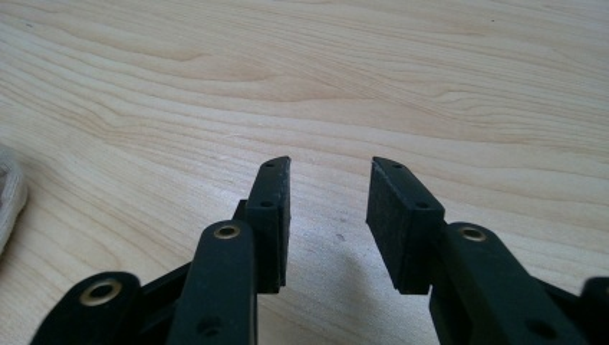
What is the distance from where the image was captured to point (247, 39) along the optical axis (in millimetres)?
212

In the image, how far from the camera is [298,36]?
0.704ft

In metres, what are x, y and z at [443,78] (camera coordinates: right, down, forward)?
(0.085, -0.057, 0.189)

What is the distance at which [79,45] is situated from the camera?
209 millimetres

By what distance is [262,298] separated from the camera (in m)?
0.113

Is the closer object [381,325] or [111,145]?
[381,325]

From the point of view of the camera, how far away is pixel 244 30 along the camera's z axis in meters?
0.218

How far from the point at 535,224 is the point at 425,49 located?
0.129 m

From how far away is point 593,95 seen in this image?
0.181m

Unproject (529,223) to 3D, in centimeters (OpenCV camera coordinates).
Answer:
(9.6, 2.2, 13.3)

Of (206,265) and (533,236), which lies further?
(533,236)

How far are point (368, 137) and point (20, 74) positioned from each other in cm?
21.3

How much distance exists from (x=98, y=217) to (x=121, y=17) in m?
0.172

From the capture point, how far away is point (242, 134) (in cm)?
16.1

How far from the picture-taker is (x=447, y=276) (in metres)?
0.067

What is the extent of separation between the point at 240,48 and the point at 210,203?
0.118 metres

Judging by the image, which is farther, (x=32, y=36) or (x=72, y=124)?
(x=32, y=36)
